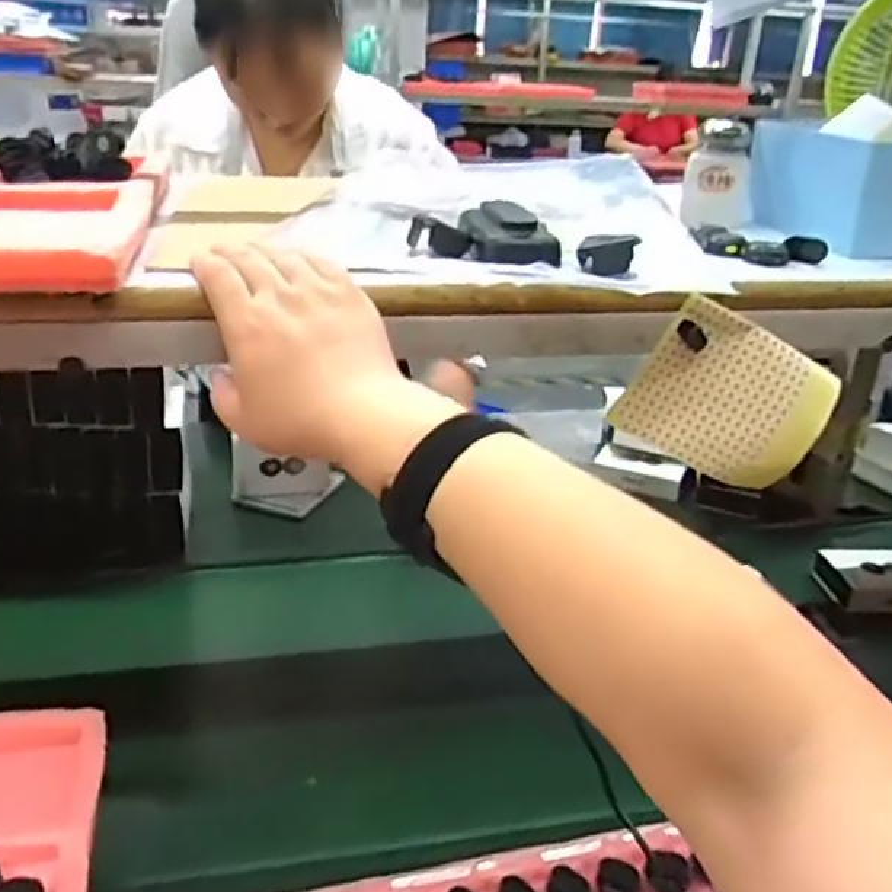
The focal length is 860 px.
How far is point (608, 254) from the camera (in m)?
0.497
